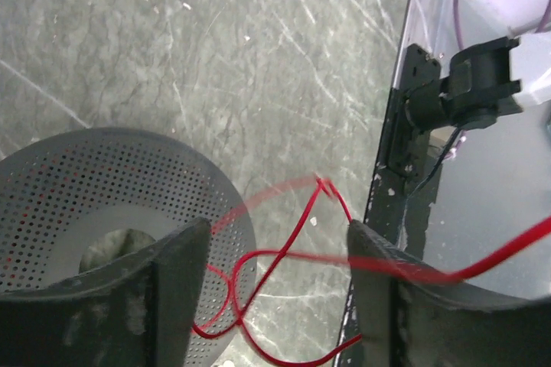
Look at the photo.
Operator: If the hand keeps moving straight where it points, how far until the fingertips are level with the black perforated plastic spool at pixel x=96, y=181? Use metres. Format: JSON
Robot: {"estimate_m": 0.061}
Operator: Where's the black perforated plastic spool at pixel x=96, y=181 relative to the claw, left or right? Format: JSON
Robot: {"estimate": "left"}
